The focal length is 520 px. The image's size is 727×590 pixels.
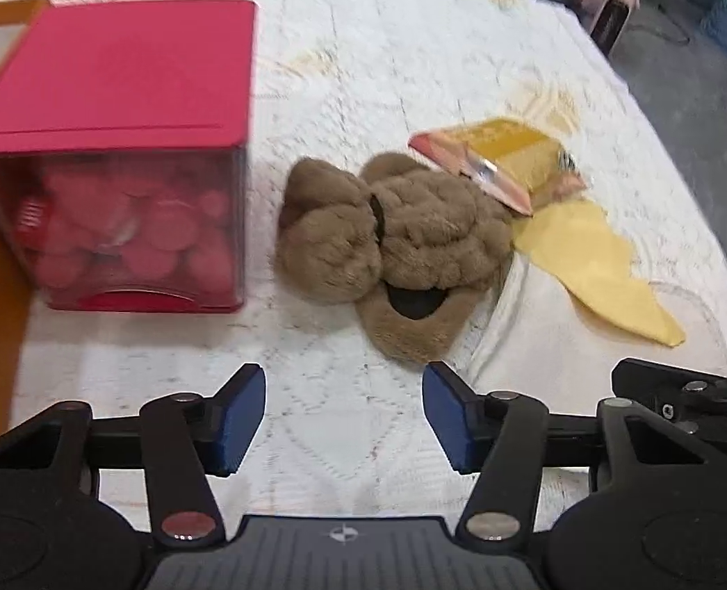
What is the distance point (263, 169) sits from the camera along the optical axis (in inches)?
12.45

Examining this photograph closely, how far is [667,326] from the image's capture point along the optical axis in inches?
9.91

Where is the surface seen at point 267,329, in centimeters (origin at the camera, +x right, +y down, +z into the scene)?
(-4.8, 1.7, 25.8)

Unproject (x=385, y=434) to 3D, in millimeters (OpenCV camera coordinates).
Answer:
(11, 66, 240)

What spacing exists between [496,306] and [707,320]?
0.599 feet

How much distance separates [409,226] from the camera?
0.253 metres

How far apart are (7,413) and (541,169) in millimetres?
322

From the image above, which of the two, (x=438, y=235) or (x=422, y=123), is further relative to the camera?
(x=422, y=123)

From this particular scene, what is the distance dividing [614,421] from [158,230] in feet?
0.616

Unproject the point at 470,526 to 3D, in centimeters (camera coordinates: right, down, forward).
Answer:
(1.5, 3.2, 6.5)

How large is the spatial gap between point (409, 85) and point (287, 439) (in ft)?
0.968

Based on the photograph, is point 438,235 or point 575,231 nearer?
point 438,235

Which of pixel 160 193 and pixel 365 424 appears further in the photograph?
pixel 365 424

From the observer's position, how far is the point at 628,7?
1.156m

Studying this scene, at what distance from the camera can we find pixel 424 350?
0.258 metres

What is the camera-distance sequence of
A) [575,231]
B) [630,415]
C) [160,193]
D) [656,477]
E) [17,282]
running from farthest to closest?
[575,231] > [17,282] > [160,193] > [630,415] > [656,477]

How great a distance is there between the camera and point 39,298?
0.240 meters

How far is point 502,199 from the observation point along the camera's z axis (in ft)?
0.902

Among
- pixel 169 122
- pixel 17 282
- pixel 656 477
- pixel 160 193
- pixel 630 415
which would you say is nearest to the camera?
pixel 656 477

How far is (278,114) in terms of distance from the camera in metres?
0.347

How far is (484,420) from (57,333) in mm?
223

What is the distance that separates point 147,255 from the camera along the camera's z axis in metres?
0.219
